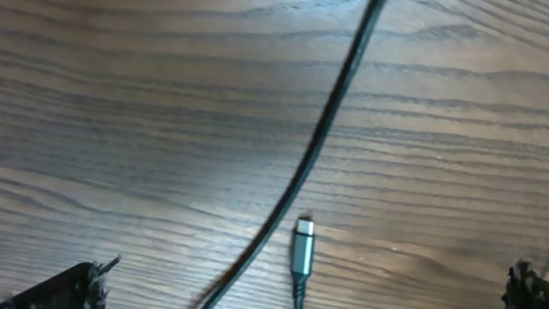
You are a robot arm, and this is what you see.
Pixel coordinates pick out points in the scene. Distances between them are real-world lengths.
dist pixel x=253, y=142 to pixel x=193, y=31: 6 cm
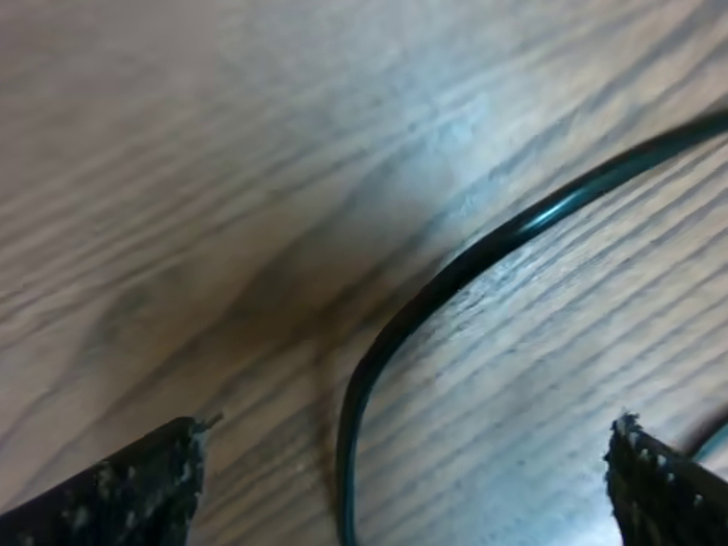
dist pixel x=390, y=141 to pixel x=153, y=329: 8 cm
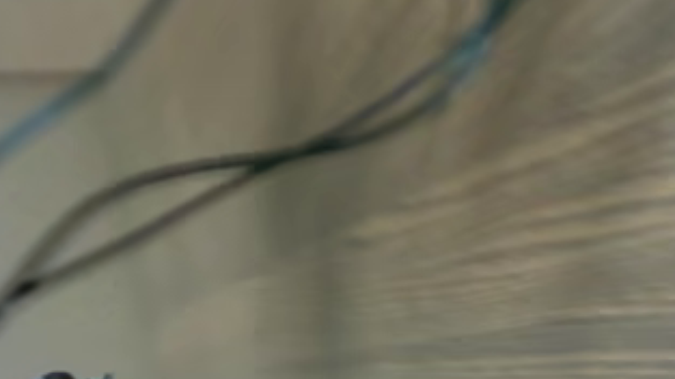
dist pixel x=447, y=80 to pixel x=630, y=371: 14 cm
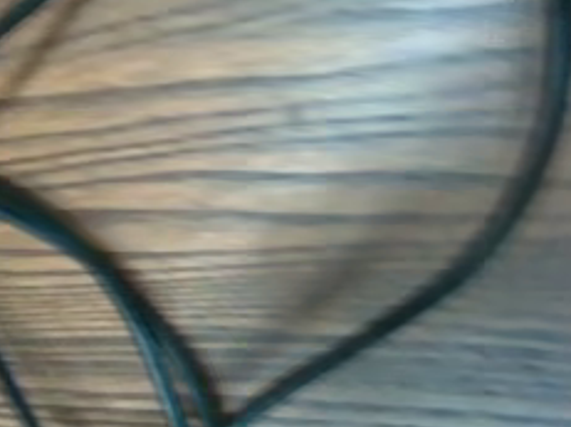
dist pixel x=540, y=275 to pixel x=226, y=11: 9 cm
